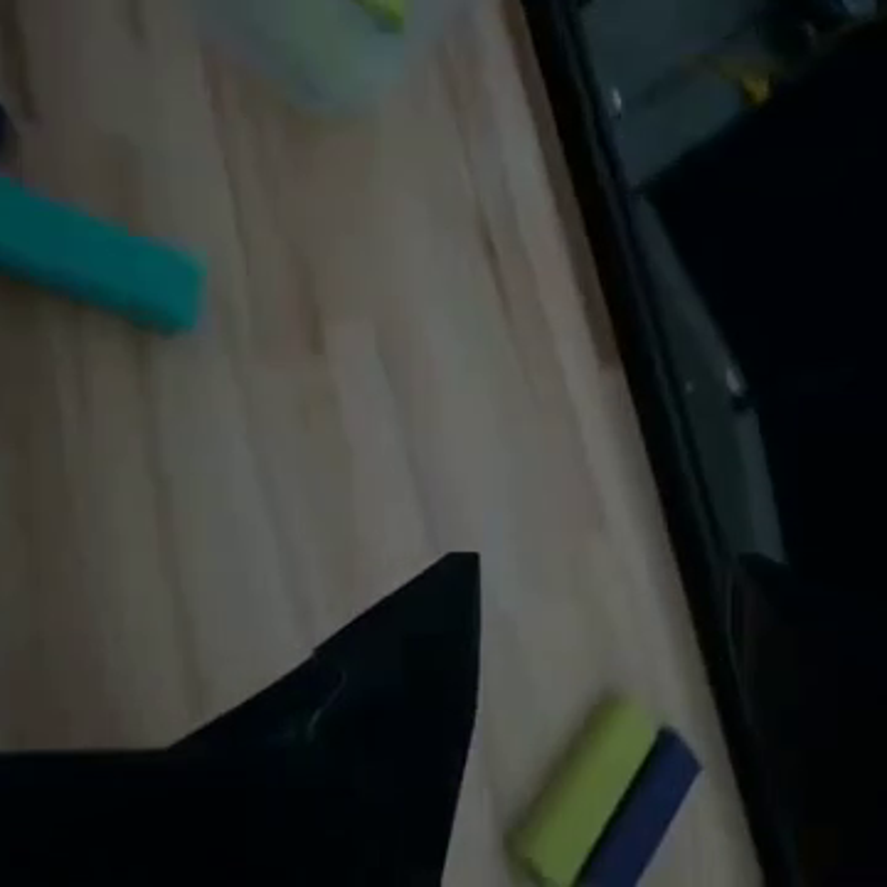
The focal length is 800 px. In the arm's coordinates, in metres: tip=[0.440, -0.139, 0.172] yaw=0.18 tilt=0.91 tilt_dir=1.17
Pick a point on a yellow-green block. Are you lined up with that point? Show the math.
Yellow-green block: at (558, 834)
Where the gripper would land if lowered straight down: (229, 676)
Error right in the image ≈ 0.121 m
Error up in the image ≈ -0.049 m
Image right, in the arm's axes = (cos(yaw), sin(yaw)) = (cos(0.18), sin(0.18)) = (0.984, 0.179)
Image up, in the arm's axes = (-sin(yaw), cos(yaw)) = (-0.179, 0.984)
Move = error right × image right + error up × image up = 0.121 × (0.984, 0.179) + (-0.049) × (-0.179, 0.984) = (0.128, -0.027) m
Goal = tip + move = (0.440, -0.139) + (0.128, -0.027) = (0.568, -0.166) m
Length of the move = √(0.128² + (-0.027)²) = 0.131 m
Lined up (within 0.02 m)? 0.131 ≥ 0.02, so no
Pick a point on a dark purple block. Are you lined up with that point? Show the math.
Dark purple block: at (646, 814)
Where the gripper would land if lowered straight down: (229, 676)
Error right in the image ≈ 0.166 m
Error up in the image ≈ -0.044 m
Image right, in the arm's axes = (cos(yaw), sin(yaw)) = (cos(0.18), sin(0.18)) = (0.984, 0.179)
Image up, in the arm's axes = (-sin(yaw), cos(yaw)) = (-0.179, 0.984)
Move = error right × image right + error up × image up = 0.166 × (0.984, 0.179) + (-0.044) × (-0.179, 0.984) = (0.171, -0.014) m
Goal = tip + move = (0.440, -0.139) + (0.171, -0.014) = (0.611, -0.153) m
Length of the move = √(0.171² + (-0.014)²) = 0.172 m
Lined up (within 0.02 m)? 0.172 ≥ 0.02, so no
